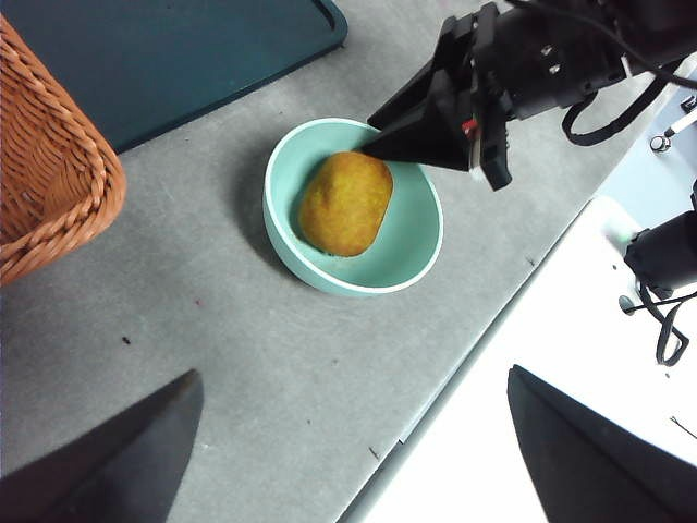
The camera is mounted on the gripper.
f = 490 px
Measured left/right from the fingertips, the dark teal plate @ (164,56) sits 13.4 centimeters to the left.
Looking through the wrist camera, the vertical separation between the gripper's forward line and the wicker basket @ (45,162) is 3.0 centimeters up.
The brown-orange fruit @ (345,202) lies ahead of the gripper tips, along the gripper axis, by 20.2 centimeters.
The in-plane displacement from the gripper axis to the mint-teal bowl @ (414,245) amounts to 3.8 centimeters to the right and 3.5 centimeters down.
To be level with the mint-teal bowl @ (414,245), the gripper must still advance 21.1 centimeters.
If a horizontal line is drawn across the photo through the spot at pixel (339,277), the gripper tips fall below it.
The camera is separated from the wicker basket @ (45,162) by 25.2 centimeters.
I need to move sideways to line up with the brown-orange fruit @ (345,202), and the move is 0.8 centimeters to the left.
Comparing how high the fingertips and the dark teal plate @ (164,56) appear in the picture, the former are lower.
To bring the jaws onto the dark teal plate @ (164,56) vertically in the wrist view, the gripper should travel 8.4 centimeters up.
